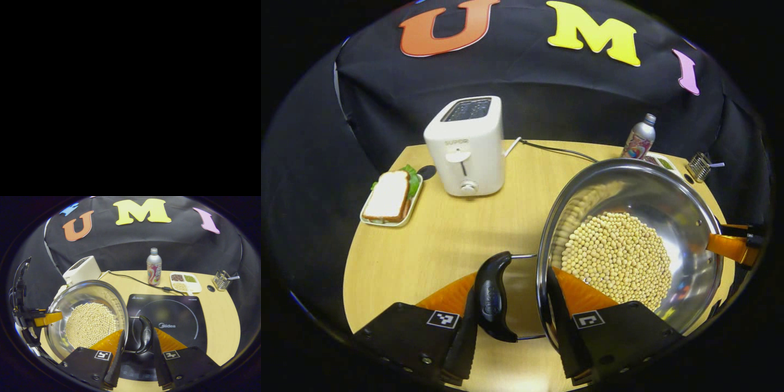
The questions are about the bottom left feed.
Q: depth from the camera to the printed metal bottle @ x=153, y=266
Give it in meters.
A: around 0.343 meters
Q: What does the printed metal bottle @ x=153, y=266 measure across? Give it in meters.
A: around 0.064 meters
